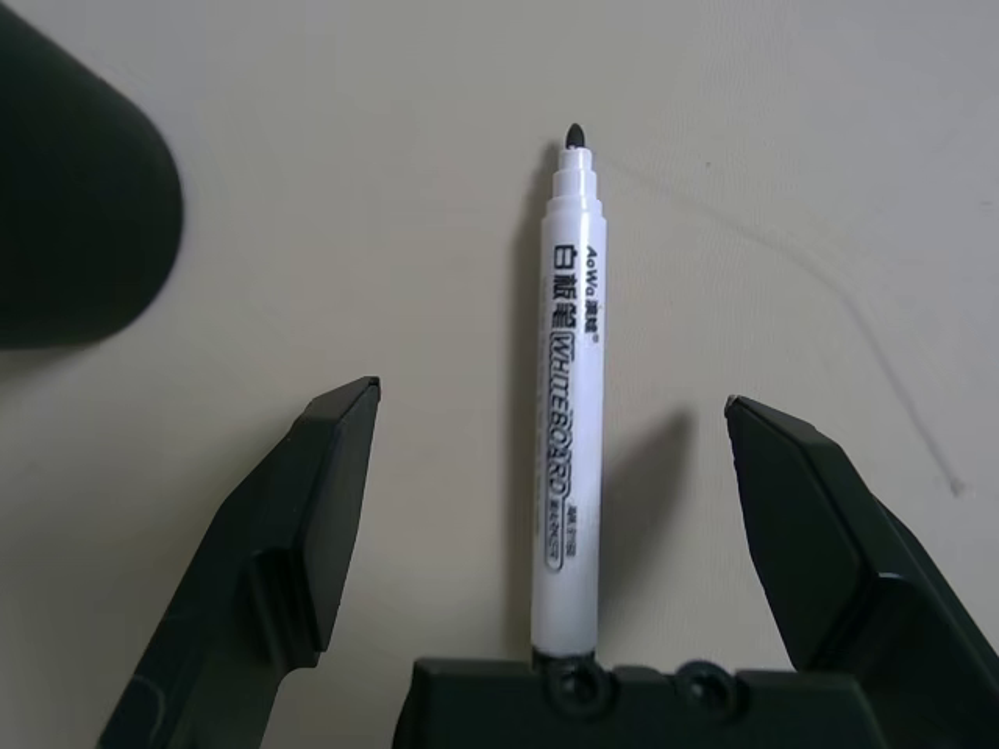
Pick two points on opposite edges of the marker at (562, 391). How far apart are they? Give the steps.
True size ≈ 1.3 cm
Endpoints: (539, 391), (603, 392)
Size in pixels = √((603 - 539)² + (392 - 391)²) = 64 px
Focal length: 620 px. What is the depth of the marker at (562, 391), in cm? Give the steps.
Distance from the camera = focal length × true size / size in pixels = 620 × 1.3 / 64 = 12.6 cm
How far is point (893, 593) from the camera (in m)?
0.08
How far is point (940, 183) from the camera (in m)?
0.14
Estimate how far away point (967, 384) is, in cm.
14.0
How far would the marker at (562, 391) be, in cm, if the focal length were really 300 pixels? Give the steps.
Distance from the camera = focal length × true size / size in pixels = 300 × 1.3 / 64 = 6.1 cm
